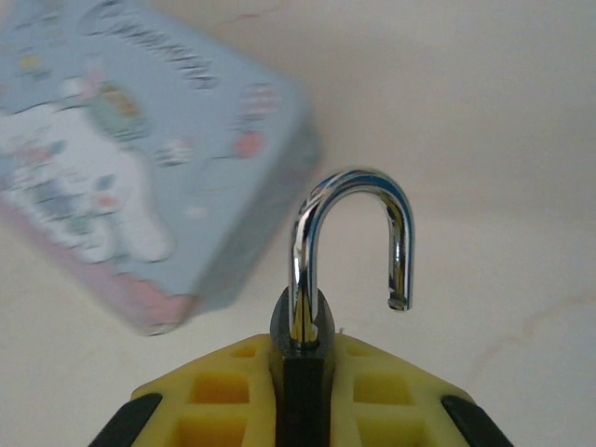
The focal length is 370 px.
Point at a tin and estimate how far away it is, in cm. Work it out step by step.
Location: (141, 158)
Edges: (63, 269), (192, 29)
Size in pixels = √((192 - 63)² + (269 - 29)²) = 272 px
Real size ≈ 12.8 cm
Distance = focal length · real size / size in pixels = 370 · 12.8 / 272 = 17.4 cm
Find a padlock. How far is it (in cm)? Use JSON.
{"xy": [304, 340], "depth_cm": 7.4}
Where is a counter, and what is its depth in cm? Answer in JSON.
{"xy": [503, 140], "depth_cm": 20.6}
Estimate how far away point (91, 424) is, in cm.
24.1
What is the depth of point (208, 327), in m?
0.23
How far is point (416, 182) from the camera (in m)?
0.21
